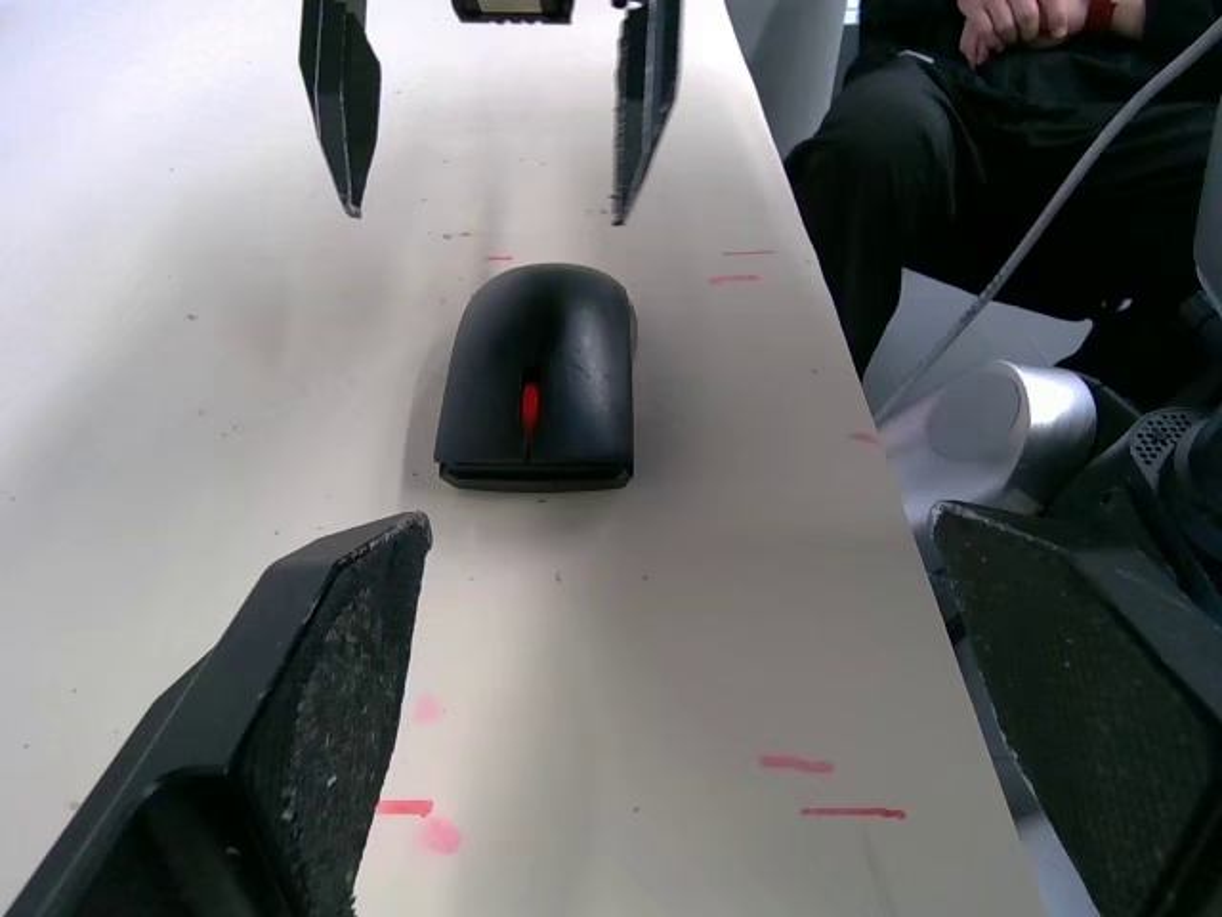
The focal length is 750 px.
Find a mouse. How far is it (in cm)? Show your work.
Position in the image: (537, 402)
Edge pixels: (447, 376), (630, 379)
Size in the image = √((630 - 447)² + (379 - 376)²) = 183 px
Real size ≈ 5.7 cm
Distance from the camera = focal length · real size / size in the image = 750 · 5.7 / 183 = 23.4 cm
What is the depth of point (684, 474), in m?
0.231
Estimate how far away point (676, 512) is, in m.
0.221
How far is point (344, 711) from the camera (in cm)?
7.2
